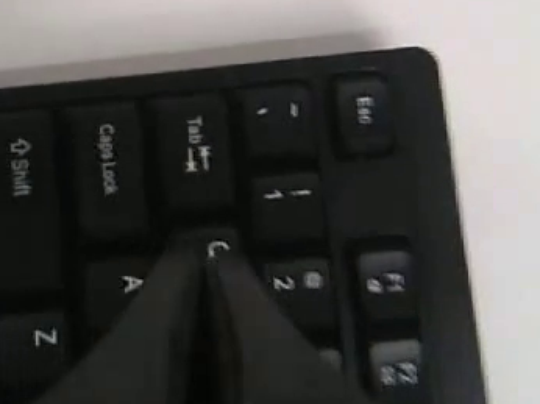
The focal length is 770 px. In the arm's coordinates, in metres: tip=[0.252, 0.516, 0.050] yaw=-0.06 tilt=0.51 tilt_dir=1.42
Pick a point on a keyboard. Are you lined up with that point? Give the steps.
Keyboard: pixel (5, 242)
Going straight down, the gripper lands at: (179, 315)
Offset right in the picture ≈ -0.039 m
Offset up in the picture ≈ 0.016 m
Picture right, in the arm's axes = (cos(yaw), sin(yaw)) = (cos(-0.06), sin(-0.06)) = (0.998, -0.060)
Picture up, in the arm's axes = (-sin(yaw), cos(yaw)) = (0.060, 0.998)
Move = offset right * picture right + offset up * picture up = -0.039 * (0.998, -0.060) + 0.016 * (0.060, 0.998) = (-0.038, 0.018) m
Goal = tip + move = (0.252, 0.516) + (-0.038, 0.018) = (0.214, 0.534) m
Distance to move = sqrt((-0.038)^2 + 0.018^2) = 0.042 m
Lined up (within 0.02 m)? 0.042 >= 0.02, so no
